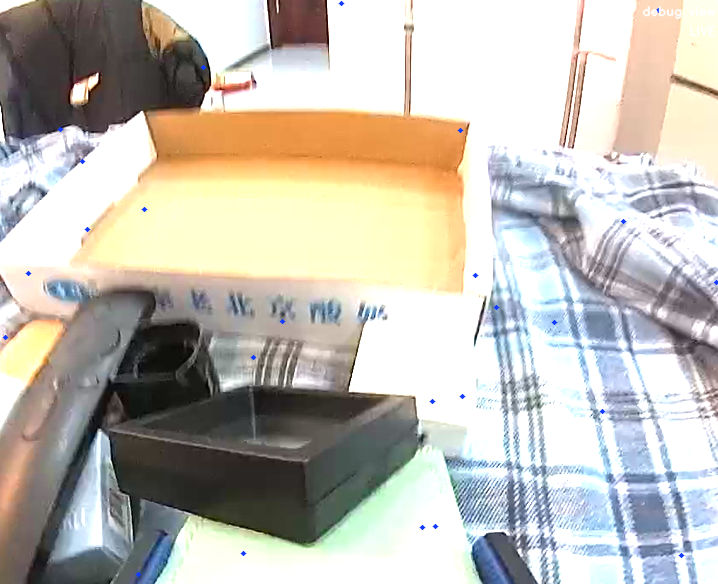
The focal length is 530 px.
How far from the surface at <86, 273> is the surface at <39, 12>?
146.3 cm
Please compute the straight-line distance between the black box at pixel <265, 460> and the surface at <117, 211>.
28.2 cm
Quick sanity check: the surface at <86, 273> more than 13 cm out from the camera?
yes
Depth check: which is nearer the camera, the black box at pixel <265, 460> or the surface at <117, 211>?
the black box at pixel <265, 460>
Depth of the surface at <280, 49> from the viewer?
417.2 cm
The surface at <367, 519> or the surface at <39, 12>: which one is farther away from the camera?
the surface at <39, 12>
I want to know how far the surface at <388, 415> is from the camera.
14.6 cm
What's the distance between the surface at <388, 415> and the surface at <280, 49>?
460.9 cm
